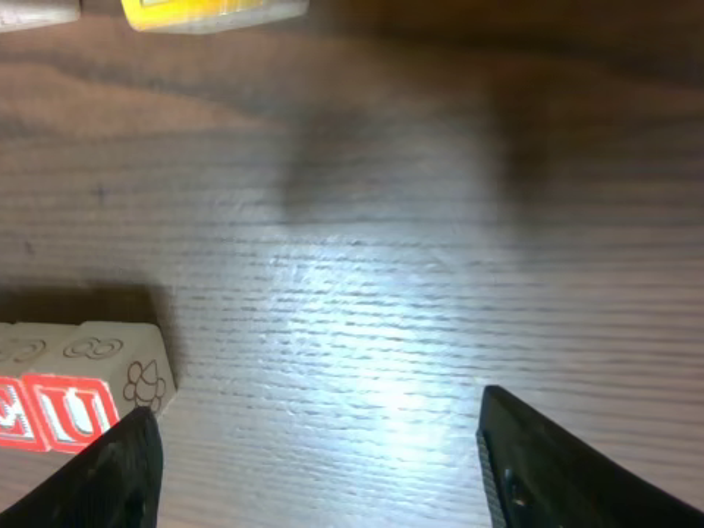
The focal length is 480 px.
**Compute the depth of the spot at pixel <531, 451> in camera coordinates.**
7.5 centimetres

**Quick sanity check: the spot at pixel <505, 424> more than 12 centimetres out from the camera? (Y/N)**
N

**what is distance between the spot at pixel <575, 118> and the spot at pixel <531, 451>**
7.4 centimetres

